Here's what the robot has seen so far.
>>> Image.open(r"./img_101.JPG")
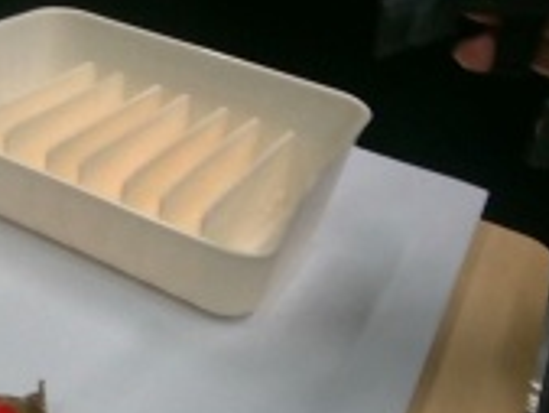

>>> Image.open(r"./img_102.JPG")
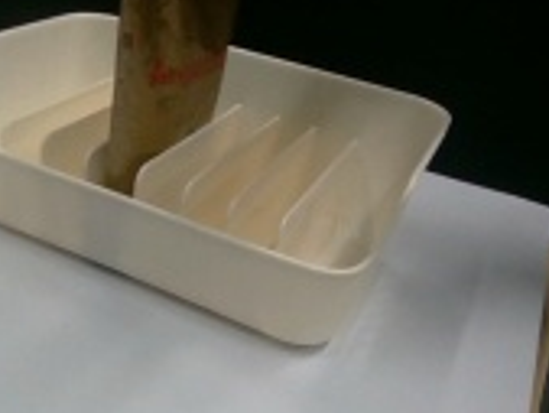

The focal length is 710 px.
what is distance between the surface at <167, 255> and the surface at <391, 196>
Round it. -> 14 centimetres.
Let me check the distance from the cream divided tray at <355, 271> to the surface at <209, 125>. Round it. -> 12 centimetres.
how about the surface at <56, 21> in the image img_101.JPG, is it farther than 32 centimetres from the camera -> Yes.
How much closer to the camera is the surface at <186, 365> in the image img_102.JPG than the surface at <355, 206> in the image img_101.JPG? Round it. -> 22 centimetres.
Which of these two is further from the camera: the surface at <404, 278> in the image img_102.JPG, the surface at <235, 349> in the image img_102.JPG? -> The surface at <404, 278> in the image img_102.JPG.
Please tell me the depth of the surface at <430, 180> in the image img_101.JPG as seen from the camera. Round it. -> 59 centimetres.
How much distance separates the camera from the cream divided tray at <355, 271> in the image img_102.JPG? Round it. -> 31 centimetres.
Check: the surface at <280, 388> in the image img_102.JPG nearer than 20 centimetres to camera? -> No.
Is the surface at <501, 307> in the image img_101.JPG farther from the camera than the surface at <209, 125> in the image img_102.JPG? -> Yes.
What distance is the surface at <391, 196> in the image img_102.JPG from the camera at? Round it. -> 40 centimetres.
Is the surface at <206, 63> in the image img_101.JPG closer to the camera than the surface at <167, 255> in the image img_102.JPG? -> No.
